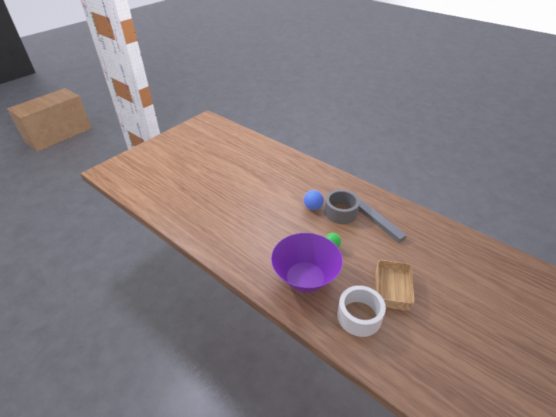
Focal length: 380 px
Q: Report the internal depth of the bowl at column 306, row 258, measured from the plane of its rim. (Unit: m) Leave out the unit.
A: 0.07
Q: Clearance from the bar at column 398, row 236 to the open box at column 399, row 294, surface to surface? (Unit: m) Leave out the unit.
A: 0.09
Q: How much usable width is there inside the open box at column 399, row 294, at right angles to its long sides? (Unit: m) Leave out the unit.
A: 0.08
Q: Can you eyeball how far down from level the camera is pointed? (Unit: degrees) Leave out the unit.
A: 42
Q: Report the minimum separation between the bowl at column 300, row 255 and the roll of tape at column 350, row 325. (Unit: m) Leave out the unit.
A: 0.03
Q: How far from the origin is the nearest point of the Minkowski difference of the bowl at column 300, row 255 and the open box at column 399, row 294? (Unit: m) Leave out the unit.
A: 0.09
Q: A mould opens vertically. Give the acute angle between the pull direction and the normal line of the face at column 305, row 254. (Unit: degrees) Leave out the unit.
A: 61
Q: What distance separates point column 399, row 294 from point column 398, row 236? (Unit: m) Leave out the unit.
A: 0.17
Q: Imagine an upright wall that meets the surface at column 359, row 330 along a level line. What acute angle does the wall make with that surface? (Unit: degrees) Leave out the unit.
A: 0
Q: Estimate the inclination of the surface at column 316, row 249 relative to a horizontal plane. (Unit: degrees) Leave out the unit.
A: 62
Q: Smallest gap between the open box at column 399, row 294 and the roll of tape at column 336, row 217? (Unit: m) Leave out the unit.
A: 0.16
